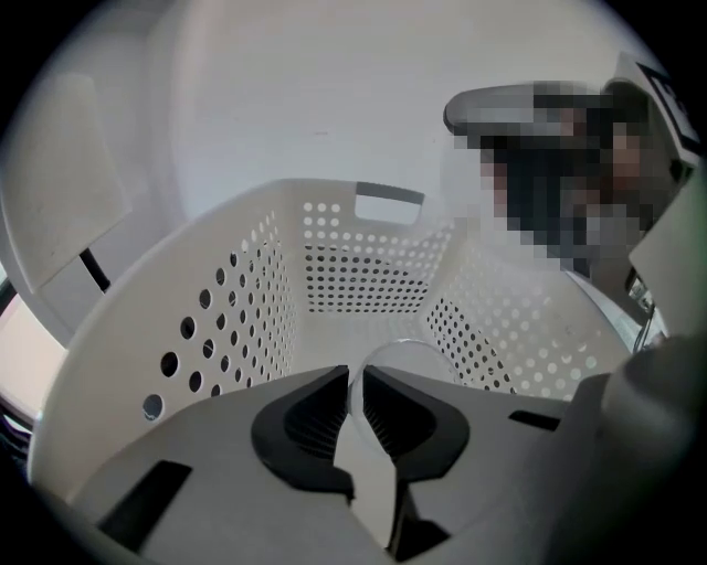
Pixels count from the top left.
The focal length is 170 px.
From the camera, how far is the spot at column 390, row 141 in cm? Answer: 28.9
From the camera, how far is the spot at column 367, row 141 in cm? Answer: 30.1
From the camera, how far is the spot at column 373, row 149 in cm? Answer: 30.8
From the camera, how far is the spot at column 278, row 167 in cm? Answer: 38.1
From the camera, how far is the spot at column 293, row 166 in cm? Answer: 37.2
